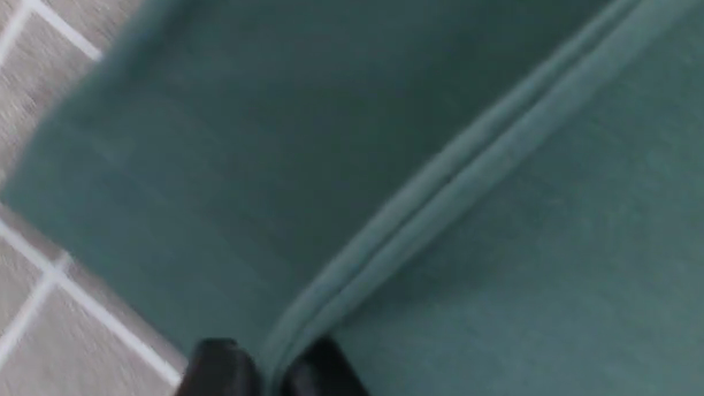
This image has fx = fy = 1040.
Find the depth of the point at x=587, y=372.

Approx. 202 mm.

What's the distance from my viewpoint to the point at x=13, y=75?

Approx. 224 mm.

For this image, is the point at x=214, y=393 less than 200 mm away from the camera? Write 1 for yes and 0 for no.

1

What distance separates the point at x=35, y=2 from the camera?

Approx. 219 mm.

How far does the camera sit from the point at x=270, y=161?

Approx. 212 mm.

How far does the camera sit from the point at x=658, y=172?

Approx. 193 mm.

